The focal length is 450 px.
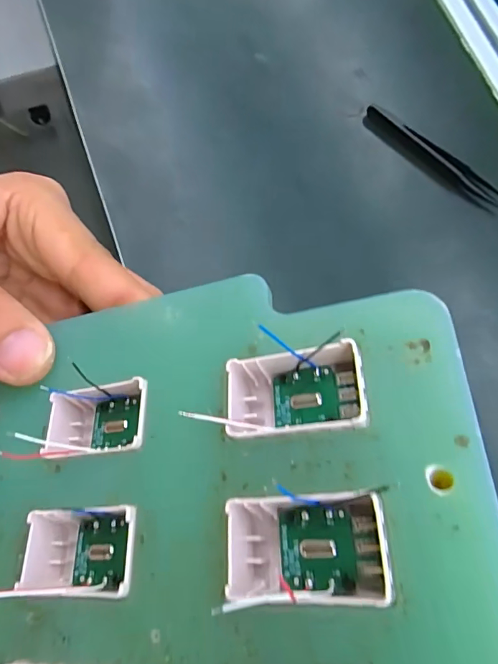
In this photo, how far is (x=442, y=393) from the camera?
90 millimetres

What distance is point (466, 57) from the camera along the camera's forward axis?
359 millimetres

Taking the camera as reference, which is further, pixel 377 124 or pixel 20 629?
pixel 377 124

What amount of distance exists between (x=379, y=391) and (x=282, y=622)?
0.05m

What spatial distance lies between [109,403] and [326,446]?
0.07 meters

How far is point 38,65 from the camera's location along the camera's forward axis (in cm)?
43.1

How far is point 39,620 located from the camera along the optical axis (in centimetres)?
10.0

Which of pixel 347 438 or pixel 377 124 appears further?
pixel 377 124

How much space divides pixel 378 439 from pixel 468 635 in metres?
0.03

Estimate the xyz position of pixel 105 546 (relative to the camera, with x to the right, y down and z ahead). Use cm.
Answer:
(-3.6, 5.4, 11.0)

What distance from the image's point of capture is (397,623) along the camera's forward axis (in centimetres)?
7.7

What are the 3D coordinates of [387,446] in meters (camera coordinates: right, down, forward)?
(0.027, 0.023, 0.089)

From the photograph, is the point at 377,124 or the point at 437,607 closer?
the point at 437,607

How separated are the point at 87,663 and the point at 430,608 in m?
0.07

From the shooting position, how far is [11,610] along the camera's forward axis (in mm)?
103

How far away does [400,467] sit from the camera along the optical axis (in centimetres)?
8.7

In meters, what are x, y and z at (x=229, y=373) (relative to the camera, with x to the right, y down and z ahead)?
(-0.005, 0.010, 0.108)

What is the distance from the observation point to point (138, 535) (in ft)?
0.33

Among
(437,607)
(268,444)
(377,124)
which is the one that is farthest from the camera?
(377,124)

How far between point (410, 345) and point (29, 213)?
0.12 meters

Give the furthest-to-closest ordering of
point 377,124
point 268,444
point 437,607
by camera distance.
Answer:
point 377,124, point 268,444, point 437,607

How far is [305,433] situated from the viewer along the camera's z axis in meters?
0.10
